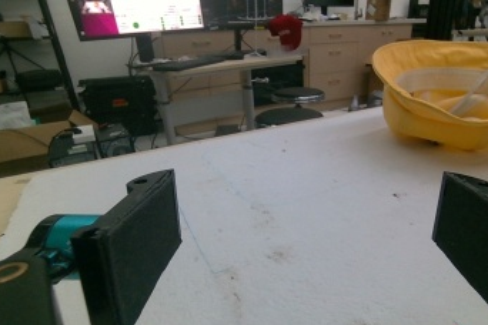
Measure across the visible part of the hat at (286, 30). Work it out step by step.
Actual size ≈ 13.6 cm
Opposite edges: (280, 37), (299, 20)
Apparent size = √((299 - 280)² + (37 - 20)²) = 25 px
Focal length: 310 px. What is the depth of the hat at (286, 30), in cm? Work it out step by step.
Distance from the camera = focal length · actual size / apparent size = 310 · 13.6 / 25 = 168.6 cm
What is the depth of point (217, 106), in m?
1.976
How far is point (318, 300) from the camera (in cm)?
17.1
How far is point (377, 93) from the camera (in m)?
2.638
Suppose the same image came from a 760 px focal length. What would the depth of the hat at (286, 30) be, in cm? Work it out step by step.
Distance from the camera = focal length · actual size / apparent size = 760 · 13.6 / 25 = 413.4 cm
